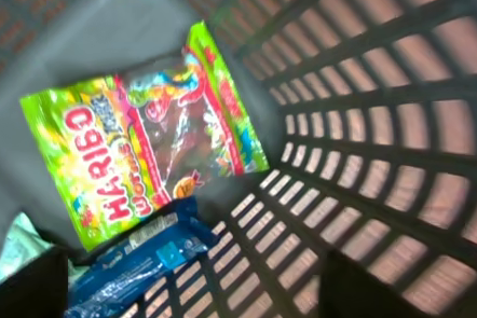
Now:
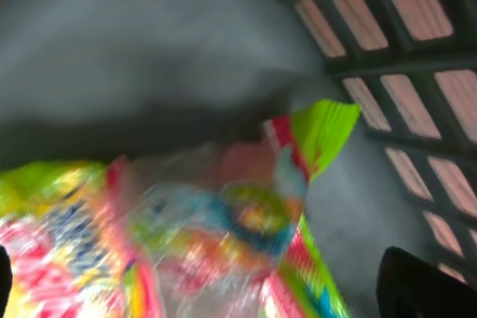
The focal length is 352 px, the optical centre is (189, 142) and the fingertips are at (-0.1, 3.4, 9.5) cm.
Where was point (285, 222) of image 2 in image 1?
[190, 74]
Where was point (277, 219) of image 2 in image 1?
[187, 74]
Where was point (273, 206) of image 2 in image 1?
[185, 70]
